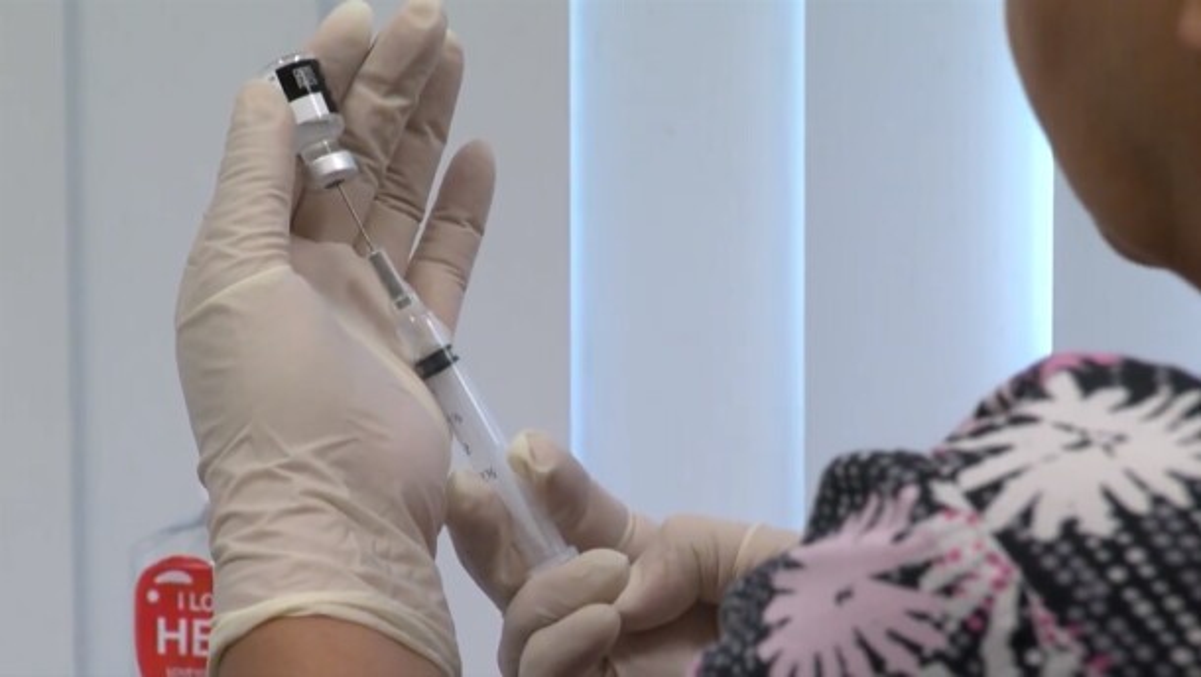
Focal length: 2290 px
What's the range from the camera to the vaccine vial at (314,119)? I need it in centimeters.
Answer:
Roughly 58.7 cm
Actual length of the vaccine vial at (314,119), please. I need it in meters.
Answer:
Roughly 0.035 m
